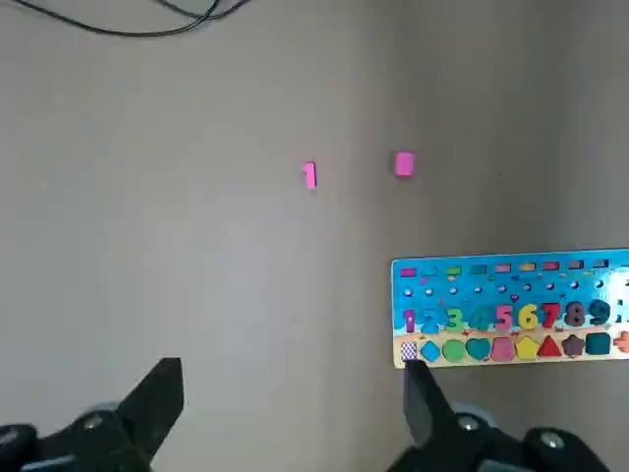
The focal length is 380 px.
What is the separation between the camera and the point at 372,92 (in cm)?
56.3

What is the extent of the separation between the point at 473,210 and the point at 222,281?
0.406 metres

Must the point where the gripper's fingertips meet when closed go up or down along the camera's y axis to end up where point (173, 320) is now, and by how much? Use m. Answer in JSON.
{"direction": "down", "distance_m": 0.077}

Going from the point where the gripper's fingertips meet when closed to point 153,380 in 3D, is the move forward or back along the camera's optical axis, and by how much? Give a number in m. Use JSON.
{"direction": "back", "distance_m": 0.036}

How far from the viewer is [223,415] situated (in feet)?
2.089

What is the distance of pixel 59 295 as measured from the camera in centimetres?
61.5

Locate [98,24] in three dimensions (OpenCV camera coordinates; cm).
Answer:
(-32.1, -32.1, 55.8)

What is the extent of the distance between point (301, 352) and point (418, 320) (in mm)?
195

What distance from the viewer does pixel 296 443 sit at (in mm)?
641

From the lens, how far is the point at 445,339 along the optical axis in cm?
60.9

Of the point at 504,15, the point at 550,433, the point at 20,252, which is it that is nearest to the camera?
the point at 550,433

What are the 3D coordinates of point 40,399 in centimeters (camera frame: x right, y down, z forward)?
(-46.7, 26.8, 64.1)

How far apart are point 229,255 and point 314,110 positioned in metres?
0.257

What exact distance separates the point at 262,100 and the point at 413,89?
0.224 meters

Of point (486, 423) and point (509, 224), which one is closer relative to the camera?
point (486, 423)

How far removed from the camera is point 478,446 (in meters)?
0.086

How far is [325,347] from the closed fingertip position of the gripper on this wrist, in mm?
479

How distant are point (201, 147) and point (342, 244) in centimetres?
26.1

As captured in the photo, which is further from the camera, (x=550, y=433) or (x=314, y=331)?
(x=314, y=331)

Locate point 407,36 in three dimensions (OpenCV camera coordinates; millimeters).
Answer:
(133, -298, 552)

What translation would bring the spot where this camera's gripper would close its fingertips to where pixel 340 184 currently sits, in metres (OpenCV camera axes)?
(0.045, -0.138, 0.427)

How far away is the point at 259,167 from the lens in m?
0.582

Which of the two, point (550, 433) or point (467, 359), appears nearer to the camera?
point (550, 433)

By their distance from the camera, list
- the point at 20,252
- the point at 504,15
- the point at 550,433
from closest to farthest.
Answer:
the point at 550,433
the point at 504,15
the point at 20,252

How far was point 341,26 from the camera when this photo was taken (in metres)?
0.552

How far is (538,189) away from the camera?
0.577 metres

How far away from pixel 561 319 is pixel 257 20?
656mm
